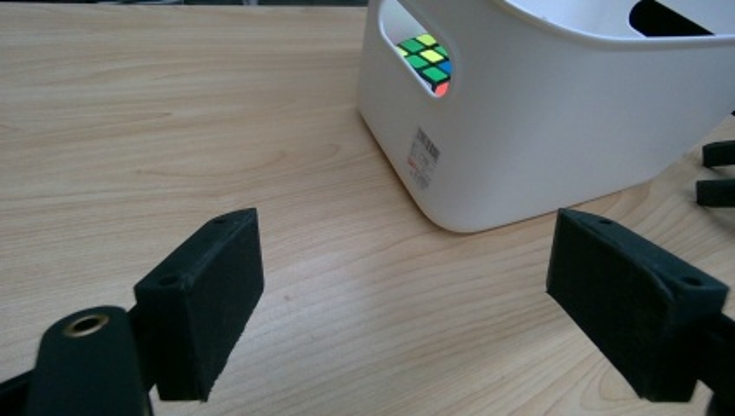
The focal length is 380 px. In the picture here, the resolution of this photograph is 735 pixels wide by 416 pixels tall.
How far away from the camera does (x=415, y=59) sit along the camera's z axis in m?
0.280

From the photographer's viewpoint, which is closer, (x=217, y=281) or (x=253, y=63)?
(x=217, y=281)

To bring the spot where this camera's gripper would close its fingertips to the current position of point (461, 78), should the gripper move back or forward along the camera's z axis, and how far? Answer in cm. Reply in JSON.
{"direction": "forward", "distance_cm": 7.1}

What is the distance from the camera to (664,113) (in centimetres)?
21.6

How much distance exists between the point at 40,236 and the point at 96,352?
0.683ft

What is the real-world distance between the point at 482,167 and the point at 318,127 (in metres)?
0.153

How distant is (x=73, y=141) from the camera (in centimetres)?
25.3

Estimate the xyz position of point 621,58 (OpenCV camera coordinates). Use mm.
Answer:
(105, -62, 154)

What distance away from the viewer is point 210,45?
0.354 meters

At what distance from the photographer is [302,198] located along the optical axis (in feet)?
0.849

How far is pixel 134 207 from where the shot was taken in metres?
0.230

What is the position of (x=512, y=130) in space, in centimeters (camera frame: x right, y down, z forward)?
(7.0, -3.8, 18.2)

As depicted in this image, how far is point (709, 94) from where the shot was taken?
0.712ft

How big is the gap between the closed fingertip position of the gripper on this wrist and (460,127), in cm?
10.4

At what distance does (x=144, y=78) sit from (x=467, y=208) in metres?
0.277

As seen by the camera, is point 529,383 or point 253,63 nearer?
point 529,383

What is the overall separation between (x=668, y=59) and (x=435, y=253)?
156mm

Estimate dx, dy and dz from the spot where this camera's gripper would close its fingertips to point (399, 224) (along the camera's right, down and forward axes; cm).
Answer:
(1.2, 0.3, 14.7)

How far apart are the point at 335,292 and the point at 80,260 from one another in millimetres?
140

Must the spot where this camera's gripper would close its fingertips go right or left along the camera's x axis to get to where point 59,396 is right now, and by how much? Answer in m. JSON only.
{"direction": "left", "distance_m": 0.049}

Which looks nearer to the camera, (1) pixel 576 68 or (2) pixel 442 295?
(1) pixel 576 68

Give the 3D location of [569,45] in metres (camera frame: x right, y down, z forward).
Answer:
(0.078, -0.063, 0.145)

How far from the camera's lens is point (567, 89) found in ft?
0.529

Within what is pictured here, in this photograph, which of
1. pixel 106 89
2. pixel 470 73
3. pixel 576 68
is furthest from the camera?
pixel 106 89

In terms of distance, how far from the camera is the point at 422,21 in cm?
20.0

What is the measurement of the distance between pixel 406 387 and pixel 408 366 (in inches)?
0.42

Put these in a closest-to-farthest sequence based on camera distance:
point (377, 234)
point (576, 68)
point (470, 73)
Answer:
1. point (576, 68)
2. point (470, 73)
3. point (377, 234)
